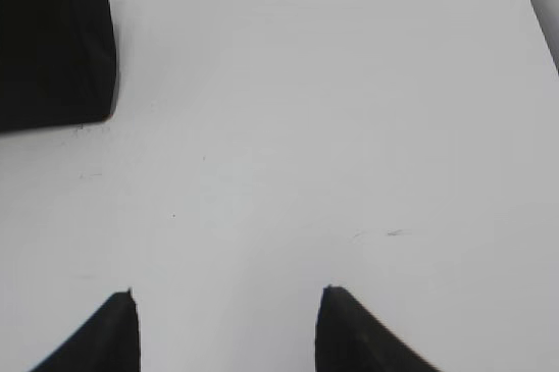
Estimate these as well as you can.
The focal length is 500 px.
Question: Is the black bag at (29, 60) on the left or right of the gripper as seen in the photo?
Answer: Left.

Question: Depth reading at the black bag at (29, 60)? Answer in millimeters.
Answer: 407 mm.

